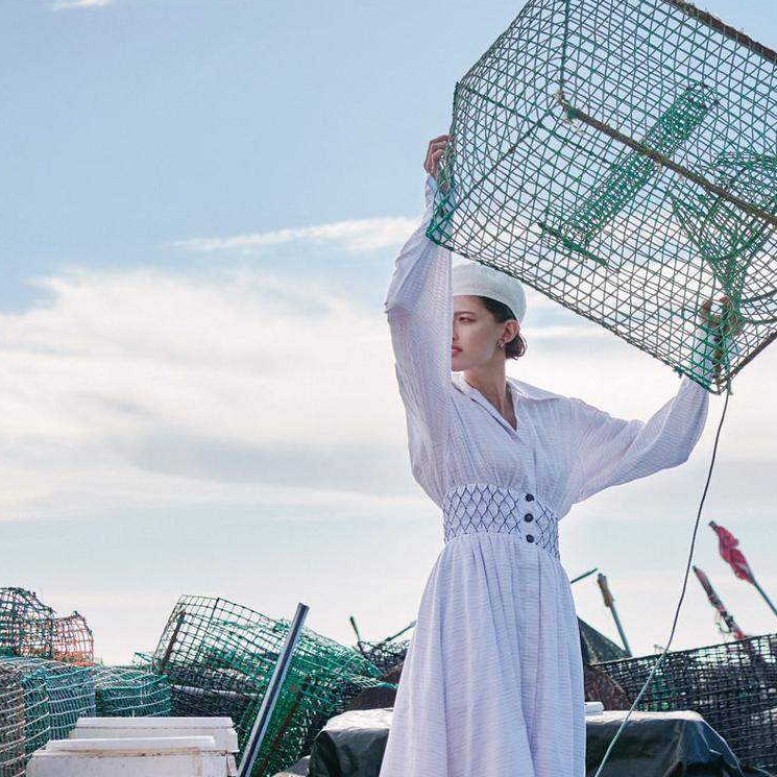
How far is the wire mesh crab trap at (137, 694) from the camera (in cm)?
697.3
